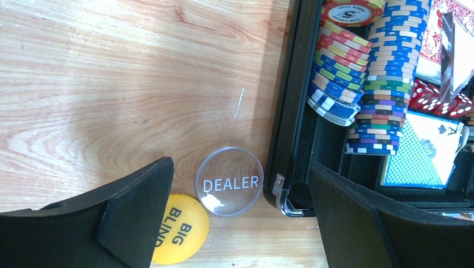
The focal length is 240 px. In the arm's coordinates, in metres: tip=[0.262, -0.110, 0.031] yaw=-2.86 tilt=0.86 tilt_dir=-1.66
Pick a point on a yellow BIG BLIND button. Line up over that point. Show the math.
Yellow BIG BLIND button: at (185, 224)
Going straight down, the gripper lands at: (228, 159)
Error right in the image ≈ -0.030 m
Error up in the image ≈ -0.042 m
Image right, in the arm's axes = (cos(yaw), sin(yaw)) = (cos(-2.86), sin(-2.86)) = (-0.961, -0.278)
Image up, in the arm's axes = (-sin(yaw), cos(yaw)) = (0.278, -0.961)
Move = error right × image right + error up × image up = -0.030 × (-0.961, -0.278) + (-0.042) × (0.278, -0.961) = (0.017, 0.049) m
New position = tip + move = (0.262, -0.110) + (0.017, 0.049) = (0.279, -0.061) m
Length of the move = √(0.017² + 0.049²) = 0.052 m
Lined up already (within 0.02 m)? 0.052 ≥ 0.02, so no
